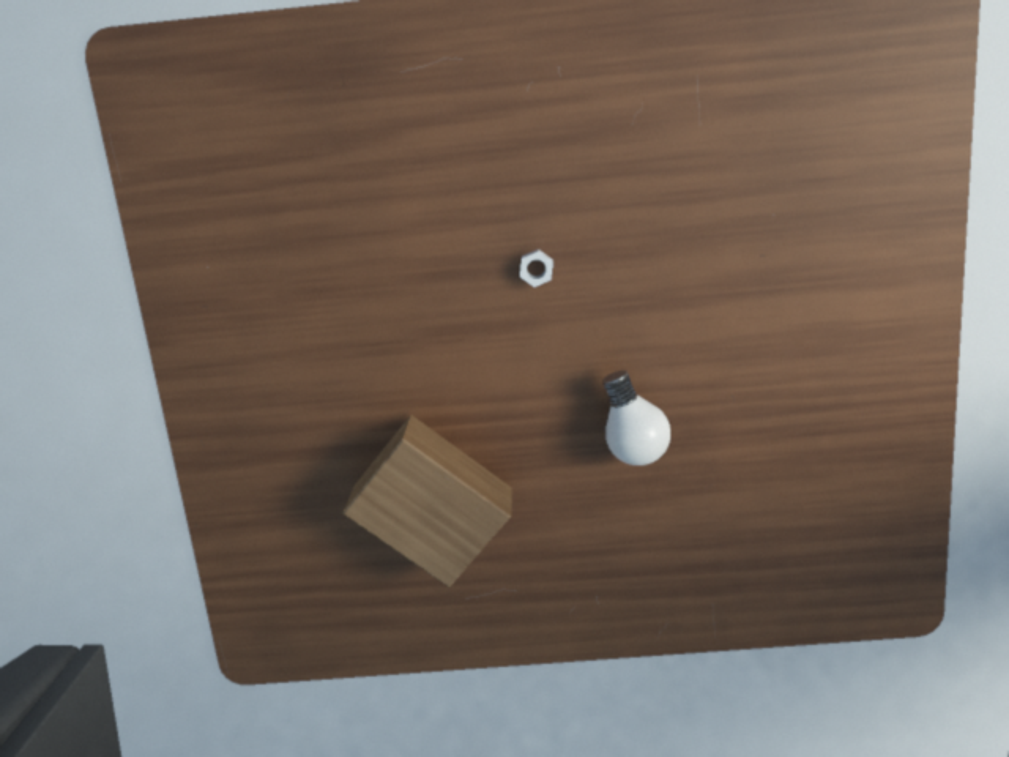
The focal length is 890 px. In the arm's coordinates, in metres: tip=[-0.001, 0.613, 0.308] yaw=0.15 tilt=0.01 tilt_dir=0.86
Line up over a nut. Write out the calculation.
Nut: at (544, 275)
Where the gripper would land: (530, 268)
Offset right in the picture ≈ 0.006 m
Offset up in the picture ≈ -0.002 m
Picture right, in the arm's axes = (cos(yaw), sin(yaw)) = (cos(0.15), sin(0.15)) = (0.989, 0.149)
Picture up, in the arm's axes = (-sin(yaw), cos(yaw)) = (-0.149, 0.989)
Move = offset right × picture right + offset up × picture up = 0.006 × (0.989, 0.149) + (-0.002) × (-0.149, 0.989) = (0.006, -0.001) m
Goal = tip + move = (-0.001, 0.613) + (0.006, -0.001) = (0.005, 0.612) m
Length of the move = √(0.006² + (-0.001)²) = 0.006 m
Lined up before moving (within 0.02 m)? 0.006 < 0.02, so yes
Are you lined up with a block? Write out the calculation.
Block: at (429, 502)
Where the gripper would land: (530, 268)
Offset right in the picture ≈ -0.041 m
Offset up in the picture ≈ -0.094 m
Picture right, in the arm's axes = (cos(yaw), sin(yaw)) = (cos(0.15), sin(0.15)) = (0.989, 0.149)
Picture up, in the arm's axes = (-sin(yaw), cos(yaw)) = (-0.149, 0.989)
Move = offset right × picture right + offset up × picture up = -0.041 × (0.989, 0.149) + (-0.094) × (-0.149, 0.989) = (-0.027, -0.099) m
Goal = tip + move = (-0.001, 0.613) + (-0.027, -0.099) = (-0.028, 0.514) m
Length of the move = √((-0.027)² + (-0.099)²) = 0.103 m
Lined up (within 0.02 m)? 0.103 ≥ 0.02, so no
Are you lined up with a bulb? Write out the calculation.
Bulb: at (634, 423)
Where the gripper would land: (530, 268)
Offset right in the picture ≈ 0.043 m
Offset up in the picture ≈ -0.060 m
Picture right, in the arm's axes = (cos(yaw), sin(yaw)) = (cos(0.15), sin(0.15)) = (0.989, 0.149)
Picture up, in the arm's axes = (-sin(yaw), cos(yaw)) = (-0.149, 0.989)
Move = offset right × picture right + offset up × picture up = 0.043 × (0.989, 0.149) + (-0.060) × (-0.149, 0.989) = (0.051, -0.053) m
Goal = tip + move = (-0.001, 0.613) + (0.051, -0.053) = (0.050, 0.560) m
Length of the move = √(0.051² + (-0.053)²) = 0.074 m
Lined up (within 0.02 m)? 0.074 ≥ 0.02, so no
